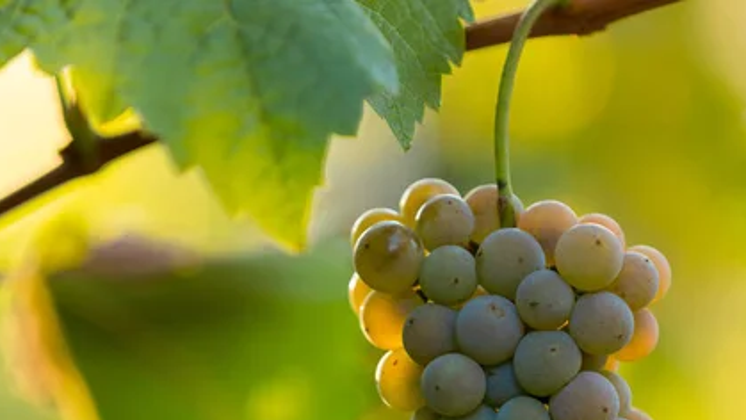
Prompt: distance camera the green grape at pixel [488, 330]
1) 15 in 2) 9 in
Response: 1)

